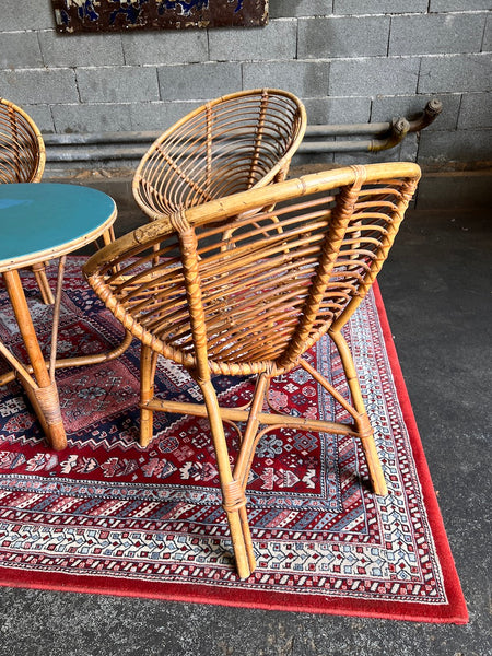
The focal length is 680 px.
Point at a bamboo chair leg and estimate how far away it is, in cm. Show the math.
Pixel: (229, 487)
Opposite edges: (207, 382), (248, 574)
Apparent size = sqrt((248 - 207)^2 + (574 - 382)^2) = 196 px
Real size ≈ 38.5 cm
Depth = focal length * real size / apparent size = 680 * 38.5 / 196 = 133.6 cm
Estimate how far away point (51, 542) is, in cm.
145.2
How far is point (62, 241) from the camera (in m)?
1.482
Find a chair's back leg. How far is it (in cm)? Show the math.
Pixel: (361, 418)
Opposite edges: (339, 332), (383, 494)
Apparent size = sqrt((383 - 339)^2 + (494 - 332)^2) = 168 px
Real size ≈ 36.9 cm
Depth = focal length * real size / apparent size = 680 * 36.9 / 168 = 149.4 cm
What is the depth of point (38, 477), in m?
1.604
